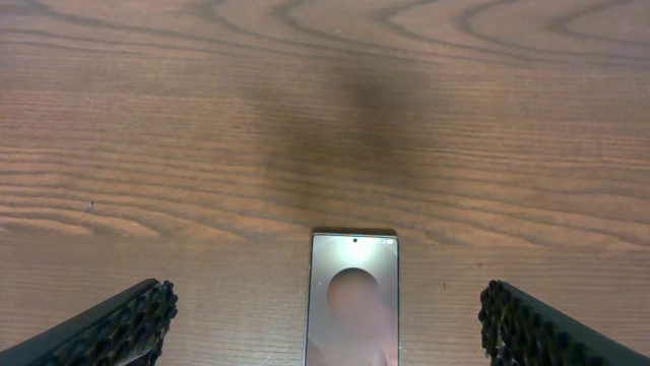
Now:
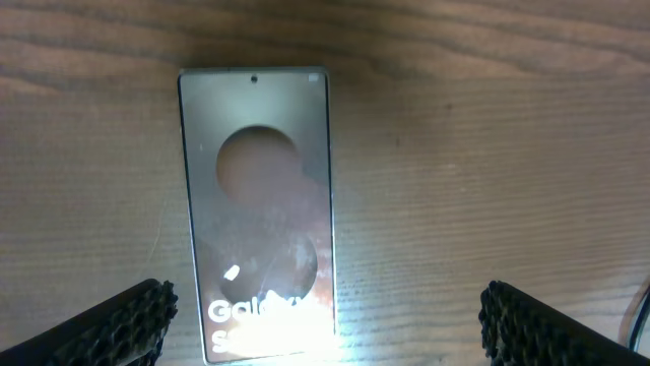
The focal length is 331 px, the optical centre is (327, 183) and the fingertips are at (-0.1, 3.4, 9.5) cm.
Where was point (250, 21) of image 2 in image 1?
[354, 207]
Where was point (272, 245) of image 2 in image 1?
[356, 351]
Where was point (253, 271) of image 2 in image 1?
out of view
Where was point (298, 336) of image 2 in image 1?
out of view
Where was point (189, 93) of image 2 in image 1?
[317, 245]
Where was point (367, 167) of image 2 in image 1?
[423, 302]
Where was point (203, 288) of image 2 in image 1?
out of view
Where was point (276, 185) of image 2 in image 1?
[363, 308]
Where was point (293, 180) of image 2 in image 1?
[374, 306]
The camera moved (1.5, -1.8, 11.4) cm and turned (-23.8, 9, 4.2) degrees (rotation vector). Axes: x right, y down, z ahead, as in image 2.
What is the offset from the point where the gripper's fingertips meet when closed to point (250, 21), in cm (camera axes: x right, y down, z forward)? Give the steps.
Same point in image 1: (354, 207)
Lens distortion: small
Corrected for the turn = (354, 207) rotated by (23.8, -9, -4.2) degrees = (298, 64)
Parallax in x = 298 - 250 = 48 px
Pixels from centre = 298 - 327 = -29 px
Depth = (focal length · move right - pixels from centre · move ahead) / parallax = (331 · 1.5 - (-29) · 11.4) / 48 = (496.5 - (-330.6)) / 48 = 827.1 / 48 = 17.2 cm
Right of the camera = (x - centre x) · depth / focal length = (250 - 327) · 17.2 / 331 = -4.0 cm
Down from the camera = (y - centre y) · depth / focal length = (21 - 183) · 17.2 / 331 = -8.4 cm
From the fingertips = (right, down, depth) - fingertips = (-4.0, -8.4, 17.2) - (-0.1, 3.4, 9.5) = (-3.9, -11.8, 7.7) cm
Would closing now pinch that exact spot? no
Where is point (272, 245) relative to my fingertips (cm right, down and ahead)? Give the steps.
Same point in image 1: (356, 351)
Lens distortion: small
Corrected for the turn = (356, 351) rotated by (23.8, -9, -4.2) degrees = (309, 200)
Parallax in y = 200 - 245 = -45 px
Pixels from centre = 200 - 183 = 17 px
Depth = (focal length · move down - pixels from centre · move ahead) / parallax = (331 · (-1.8) - 17 · 11.4) / (-45) = (-595.8 - 193.8) / (-45) = -789.6 / (-45) = 17.5 cm
Right of the camera = (x - centre x) · depth / focal length = (272 - 327) · 17.5 / 331 = -2.9 cm
Down from the camera = (y - centre y) · depth / focal length = (245 - 183) · 17.5 / 331 = 3.3 cm
From the fingertips = (right, down, depth) - fingertips = (-2.9, 3.3, 17.5) - (-0.1, 3.4, 9.5) = (-2.8, -0.1, 8.0) cm
Would closing now pinch that exact spot? no
